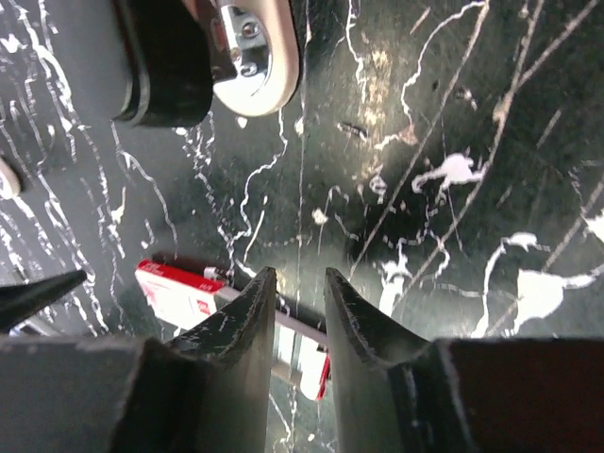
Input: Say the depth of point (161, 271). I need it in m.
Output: 0.220
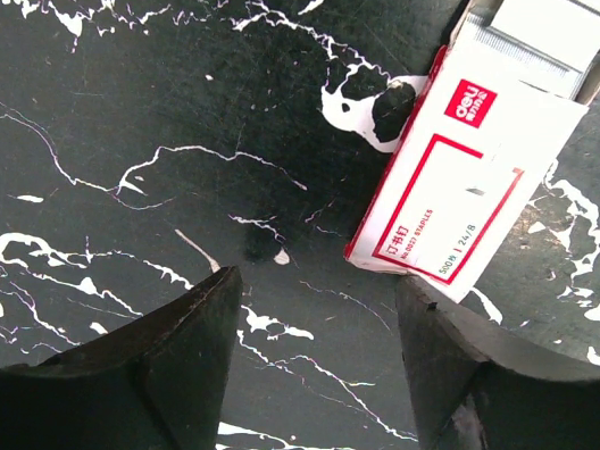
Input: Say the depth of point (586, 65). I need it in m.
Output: 0.104
